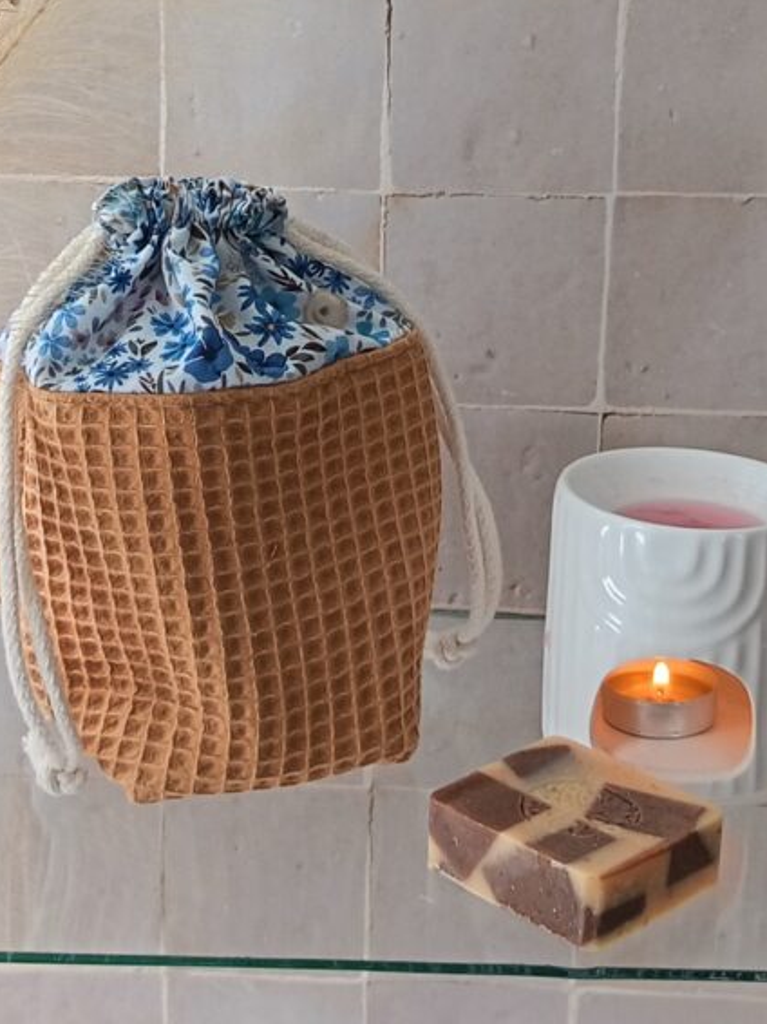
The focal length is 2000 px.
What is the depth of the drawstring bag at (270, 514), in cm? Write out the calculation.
Opposite edges: (292, 225), (288, 786)
True size ~ 20.0 cm
Apparent size = sqrt((292 - 288)**2 + (786 - 225)**2) = 561 px
Depth = focal length * true size / apparent size = 2000 * 20.0 / 561 = 71.3 cm
